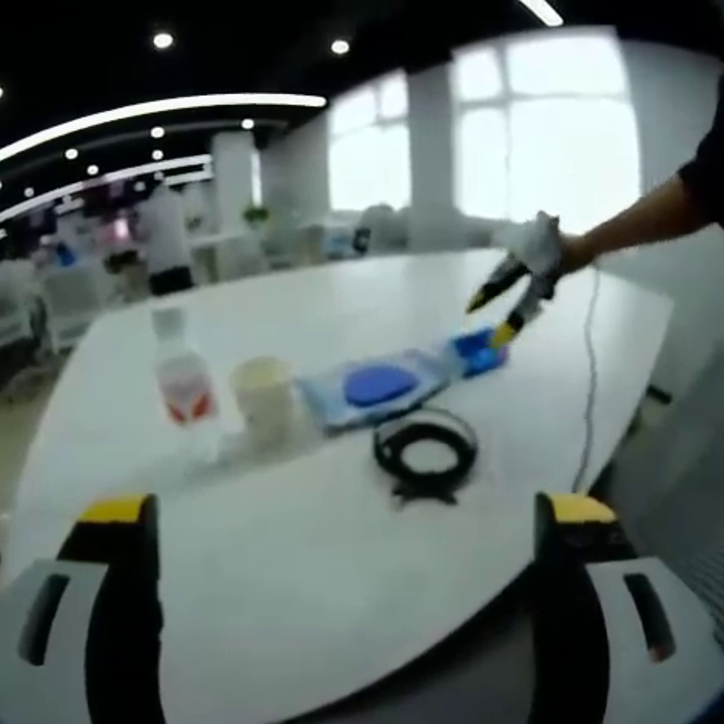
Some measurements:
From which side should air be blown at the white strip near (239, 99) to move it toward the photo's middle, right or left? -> left
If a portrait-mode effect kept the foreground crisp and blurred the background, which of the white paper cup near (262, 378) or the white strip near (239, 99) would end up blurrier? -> the white strip
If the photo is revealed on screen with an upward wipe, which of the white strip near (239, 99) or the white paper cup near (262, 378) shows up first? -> the white paper cup
